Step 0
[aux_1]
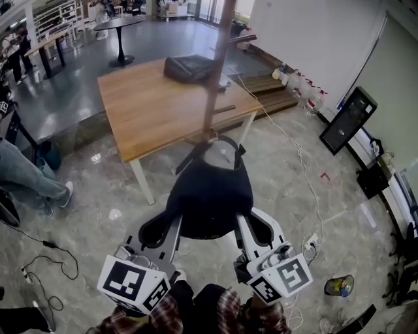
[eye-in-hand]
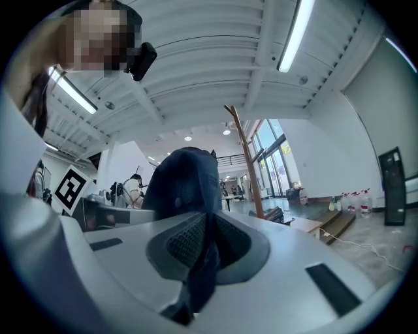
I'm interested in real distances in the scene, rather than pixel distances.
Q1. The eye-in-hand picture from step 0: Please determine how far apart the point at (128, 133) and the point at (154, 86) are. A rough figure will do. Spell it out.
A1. One hundred fifty-six centimetres

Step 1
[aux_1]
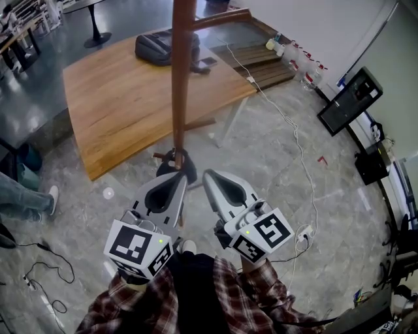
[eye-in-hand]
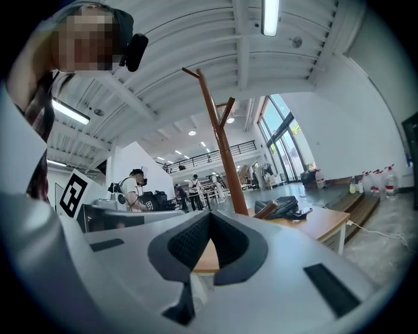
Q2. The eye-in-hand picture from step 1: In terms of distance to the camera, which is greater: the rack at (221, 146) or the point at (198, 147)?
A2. The point at (198, 147)

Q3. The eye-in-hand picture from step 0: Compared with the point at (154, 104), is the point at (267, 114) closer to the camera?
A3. No

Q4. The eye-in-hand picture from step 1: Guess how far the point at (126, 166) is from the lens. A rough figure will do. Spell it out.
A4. Two hundred fifty-two centimetres

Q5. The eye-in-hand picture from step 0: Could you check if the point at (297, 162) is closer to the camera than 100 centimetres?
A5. No

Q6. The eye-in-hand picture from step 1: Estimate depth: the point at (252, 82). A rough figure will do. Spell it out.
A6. One hundred fifty-nine centimetres

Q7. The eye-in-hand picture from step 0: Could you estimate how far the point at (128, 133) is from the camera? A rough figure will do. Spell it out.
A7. Two hundred thirteen centimetres

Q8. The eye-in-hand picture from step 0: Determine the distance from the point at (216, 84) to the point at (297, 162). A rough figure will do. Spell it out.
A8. Three hundred forty-six centimetres

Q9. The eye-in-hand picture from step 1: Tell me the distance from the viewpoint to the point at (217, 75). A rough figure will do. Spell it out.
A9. One hundred forty-two centimetres

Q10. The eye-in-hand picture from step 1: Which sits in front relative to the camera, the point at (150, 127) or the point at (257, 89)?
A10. The point at (257, 89)

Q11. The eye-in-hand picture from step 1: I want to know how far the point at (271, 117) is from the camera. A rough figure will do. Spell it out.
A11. Four hundred thirty-six centimetres

